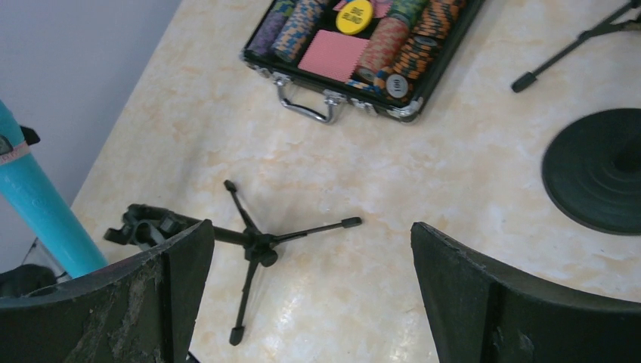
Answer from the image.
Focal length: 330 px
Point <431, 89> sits 14.3 in from the camera.
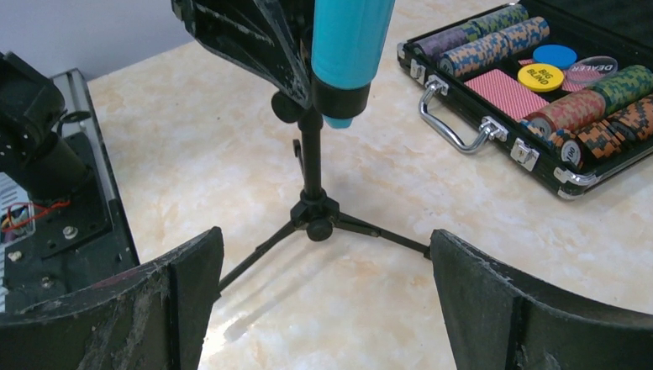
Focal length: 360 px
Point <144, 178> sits 17.4 in from the camera.
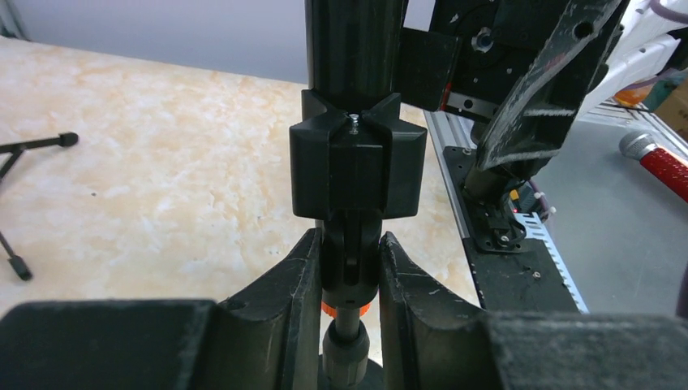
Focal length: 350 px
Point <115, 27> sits 24.2 in from the camera.
